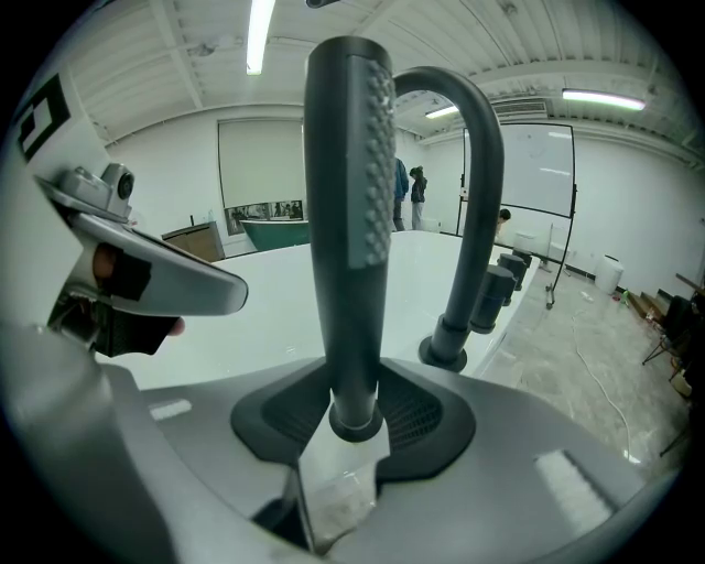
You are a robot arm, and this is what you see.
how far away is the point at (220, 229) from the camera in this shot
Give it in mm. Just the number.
2368
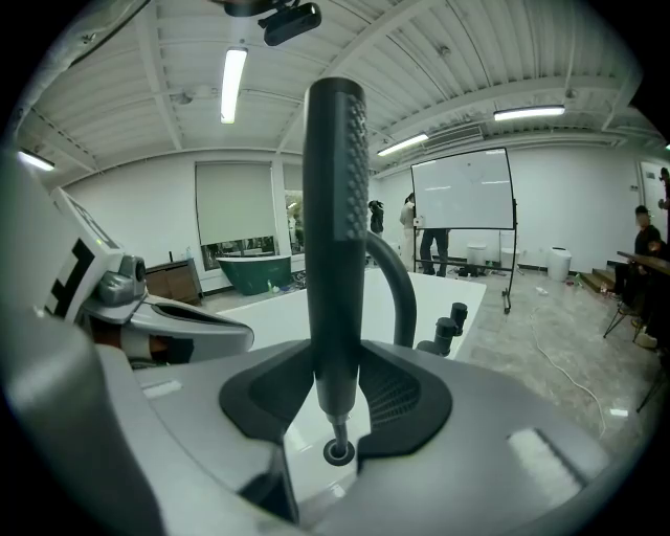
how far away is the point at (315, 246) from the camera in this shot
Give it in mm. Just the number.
65
